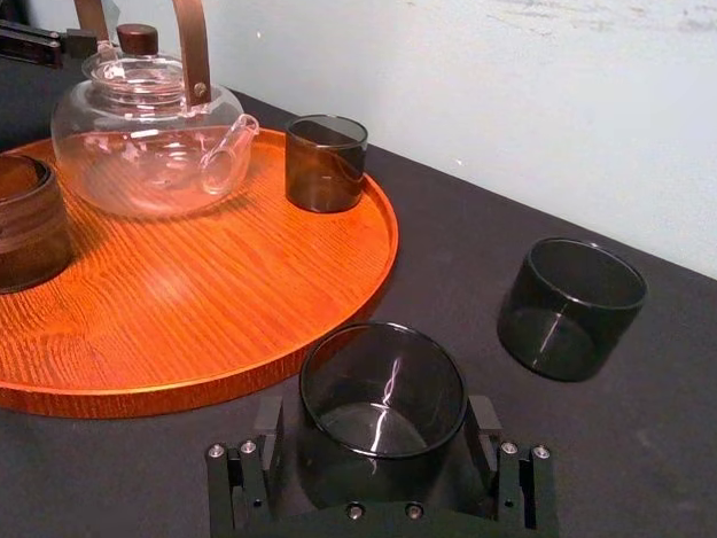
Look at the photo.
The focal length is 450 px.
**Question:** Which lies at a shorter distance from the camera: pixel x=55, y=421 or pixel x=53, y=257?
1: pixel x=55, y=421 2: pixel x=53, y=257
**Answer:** 1

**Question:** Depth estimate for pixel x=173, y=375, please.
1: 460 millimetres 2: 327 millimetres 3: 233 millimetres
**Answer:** 3

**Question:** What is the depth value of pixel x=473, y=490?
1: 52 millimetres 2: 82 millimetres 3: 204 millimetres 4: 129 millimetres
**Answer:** 3

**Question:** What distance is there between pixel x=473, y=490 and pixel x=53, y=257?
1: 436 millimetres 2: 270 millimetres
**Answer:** 2

